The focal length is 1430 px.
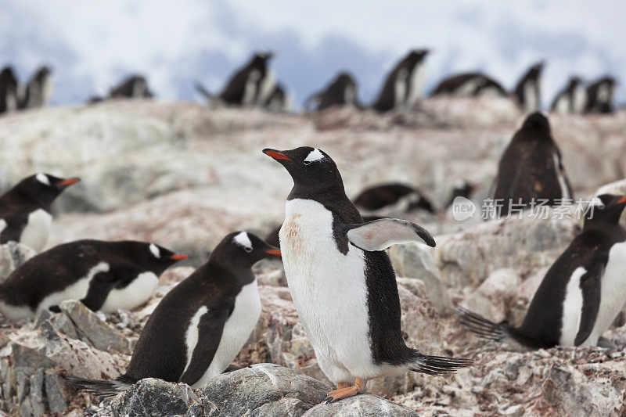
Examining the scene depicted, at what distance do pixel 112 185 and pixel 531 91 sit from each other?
46.2ft

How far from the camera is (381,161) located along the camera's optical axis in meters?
25.6

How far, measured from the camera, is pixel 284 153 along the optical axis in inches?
258

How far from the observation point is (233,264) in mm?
8219

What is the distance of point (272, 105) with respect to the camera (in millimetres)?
36281

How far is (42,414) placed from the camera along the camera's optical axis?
7746 mm

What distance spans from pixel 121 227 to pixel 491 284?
8.81m

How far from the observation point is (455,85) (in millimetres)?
33281

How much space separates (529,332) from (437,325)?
0.58 metres

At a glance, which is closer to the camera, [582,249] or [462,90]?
[582,249]

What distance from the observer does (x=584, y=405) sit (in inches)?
270

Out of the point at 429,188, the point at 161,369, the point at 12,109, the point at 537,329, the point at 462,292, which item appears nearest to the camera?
the point at 161,369

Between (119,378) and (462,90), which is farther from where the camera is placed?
(462,90)

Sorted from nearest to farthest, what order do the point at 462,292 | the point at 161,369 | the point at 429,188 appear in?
the point at 161,369
the point at 462,292
the point at 429,188

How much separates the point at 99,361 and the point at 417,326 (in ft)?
6.21

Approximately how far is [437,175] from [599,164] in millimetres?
3501

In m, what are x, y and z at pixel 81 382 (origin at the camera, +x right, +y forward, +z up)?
(-1.21, 7.45, -0.91)

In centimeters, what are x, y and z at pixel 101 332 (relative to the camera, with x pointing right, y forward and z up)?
(-131, 886, -77)

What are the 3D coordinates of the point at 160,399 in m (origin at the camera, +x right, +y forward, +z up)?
(-0.67, 6.30, -0.84)

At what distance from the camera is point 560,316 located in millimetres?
8672

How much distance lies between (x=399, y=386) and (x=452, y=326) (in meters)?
2.38

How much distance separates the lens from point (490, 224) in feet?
43.1

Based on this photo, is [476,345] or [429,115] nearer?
[476,345]
